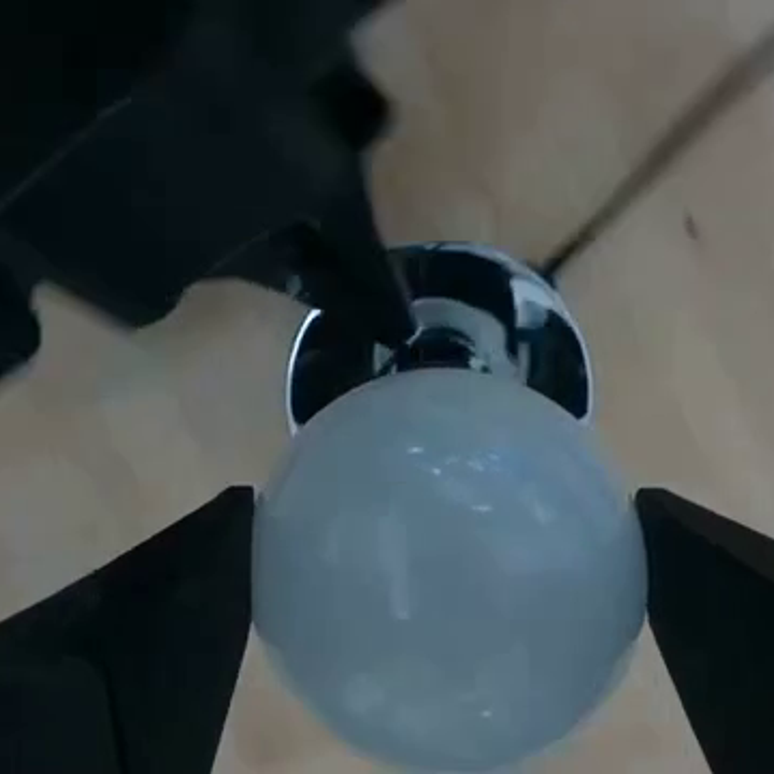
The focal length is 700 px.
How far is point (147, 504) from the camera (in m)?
0.252
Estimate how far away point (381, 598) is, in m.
0.092
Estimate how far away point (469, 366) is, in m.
0.213
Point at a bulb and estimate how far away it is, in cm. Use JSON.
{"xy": [450, 549], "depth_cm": 9.1}
